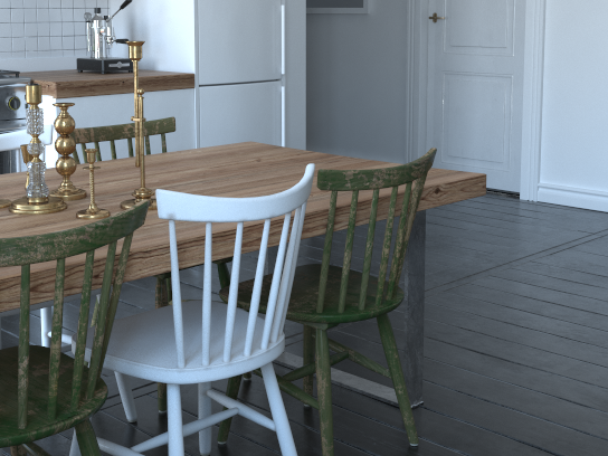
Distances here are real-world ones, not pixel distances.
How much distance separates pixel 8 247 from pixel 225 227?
610 mm

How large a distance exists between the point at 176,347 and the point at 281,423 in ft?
1.33

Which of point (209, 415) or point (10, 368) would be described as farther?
point (209, 415)

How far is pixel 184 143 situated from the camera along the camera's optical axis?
15.8 ft

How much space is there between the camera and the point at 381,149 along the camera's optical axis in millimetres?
6956

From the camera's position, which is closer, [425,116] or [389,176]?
[389,176]

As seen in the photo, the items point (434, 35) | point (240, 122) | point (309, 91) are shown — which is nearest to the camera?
point (240, 122)

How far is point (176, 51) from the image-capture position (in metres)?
4.85

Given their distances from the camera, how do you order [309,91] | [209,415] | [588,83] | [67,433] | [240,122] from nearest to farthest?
[209,415] → [67,433] → [240,122] → [588,83] → [309,91]

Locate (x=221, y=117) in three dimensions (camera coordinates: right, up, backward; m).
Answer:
(-0.41, 0.55, -4.92)

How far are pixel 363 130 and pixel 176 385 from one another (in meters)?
5.03

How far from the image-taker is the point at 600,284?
4.34 meters

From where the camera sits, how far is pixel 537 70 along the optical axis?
19.6 feet

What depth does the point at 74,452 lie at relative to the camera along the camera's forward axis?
2.37 meters

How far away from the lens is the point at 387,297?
260 centimetres

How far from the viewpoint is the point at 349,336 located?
12.0ft

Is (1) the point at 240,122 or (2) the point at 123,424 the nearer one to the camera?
(2) the point at 123,424

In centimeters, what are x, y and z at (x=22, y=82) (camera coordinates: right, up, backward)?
(-124, 64, -429)

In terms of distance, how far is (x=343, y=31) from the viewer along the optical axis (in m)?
7.02

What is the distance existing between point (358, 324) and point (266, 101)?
5.65 feet

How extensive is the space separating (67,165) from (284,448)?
2.93ft

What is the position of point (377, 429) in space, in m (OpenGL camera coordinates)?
(0.21, -0.58, -2.89)

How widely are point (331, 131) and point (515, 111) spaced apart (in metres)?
1.55
